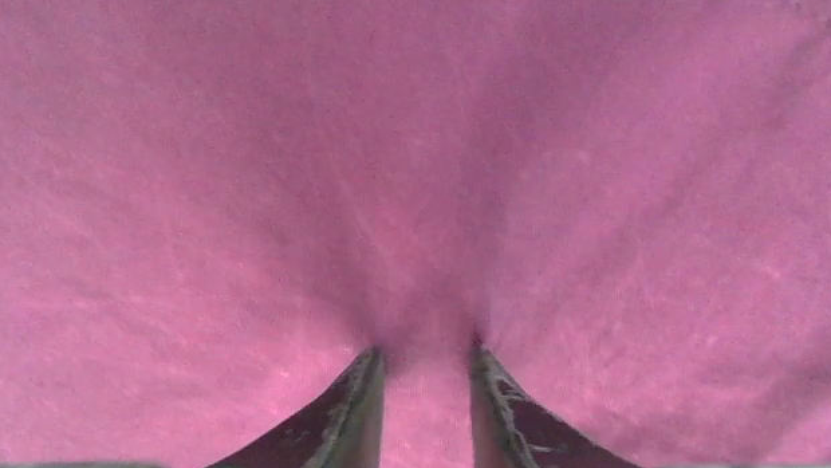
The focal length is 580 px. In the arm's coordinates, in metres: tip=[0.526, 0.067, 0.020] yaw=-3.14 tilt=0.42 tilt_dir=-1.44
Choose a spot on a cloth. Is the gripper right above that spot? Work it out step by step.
Cloth: pixel (225, 174)
Where the gripper would land: (425, 360)
Offset right in the image ≈ -0.045 m
Offset up in the image ≈ 0.049 m
Image right, in the arm's axes = (cos(yaw), sin(yaw)) = (cos(-3.14), sin(-3.14)) = (-1.000, -0.002)
Image up, in the arm's axes = (-sin(yaw), cos(yaw)) = (0.002, -1.000)
Move = offset right × image right + offset up × image up = -0.045 × (-1.000, -0.002) + 0.049 × (0.002, -1.000) = (0.045, -0.049) m
New position = tip + move = (0.526, 0.067) + (0.045, -0.049) = (0.571, 0.018) m
Distance to move = √(0.045² + (-0.049)²) = 0.067 m
Lined up (within 0.02 m)? 0.067 ≥ 0.02, so no
